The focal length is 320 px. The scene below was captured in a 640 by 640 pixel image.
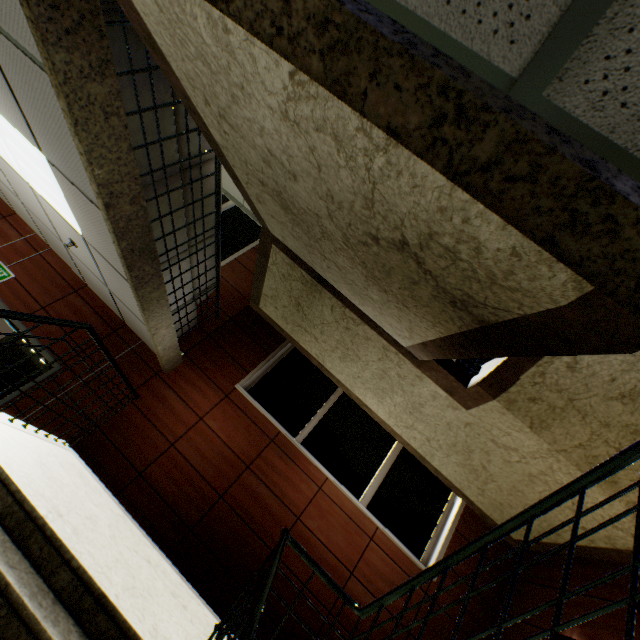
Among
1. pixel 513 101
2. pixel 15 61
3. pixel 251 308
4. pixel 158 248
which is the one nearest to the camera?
pixel 513 101

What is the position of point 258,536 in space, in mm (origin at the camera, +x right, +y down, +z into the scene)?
(-826, 2907, 4297)

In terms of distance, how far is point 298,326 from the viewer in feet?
17.5

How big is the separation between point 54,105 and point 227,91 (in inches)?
51.9

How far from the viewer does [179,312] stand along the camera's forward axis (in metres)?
4.58

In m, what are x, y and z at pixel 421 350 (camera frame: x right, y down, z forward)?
(1.04, 0.31, 3.29)

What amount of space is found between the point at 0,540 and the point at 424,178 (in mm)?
2952

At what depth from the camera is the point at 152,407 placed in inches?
186

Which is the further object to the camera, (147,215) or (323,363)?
(323,363)

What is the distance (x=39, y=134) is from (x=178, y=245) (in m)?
1.39

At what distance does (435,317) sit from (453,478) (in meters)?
4.15

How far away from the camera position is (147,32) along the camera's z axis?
1.68 m

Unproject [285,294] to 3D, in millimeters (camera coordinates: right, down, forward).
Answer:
(-539, -398, 5000)

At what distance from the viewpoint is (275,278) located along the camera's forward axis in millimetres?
4914

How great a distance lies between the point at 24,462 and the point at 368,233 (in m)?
3.10

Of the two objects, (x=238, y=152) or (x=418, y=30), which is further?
(x=238, y=152)

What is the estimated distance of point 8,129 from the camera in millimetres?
2951

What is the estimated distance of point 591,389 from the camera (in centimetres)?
318

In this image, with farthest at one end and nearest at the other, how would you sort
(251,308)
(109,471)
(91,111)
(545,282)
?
(251,308) → (109,471) → (91,111) → (545,282)

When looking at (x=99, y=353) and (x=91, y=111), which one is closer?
(x=91, y=111)

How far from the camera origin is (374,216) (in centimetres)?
149

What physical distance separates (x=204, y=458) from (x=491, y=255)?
15.4 ft

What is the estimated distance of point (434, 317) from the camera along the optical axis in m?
2.07
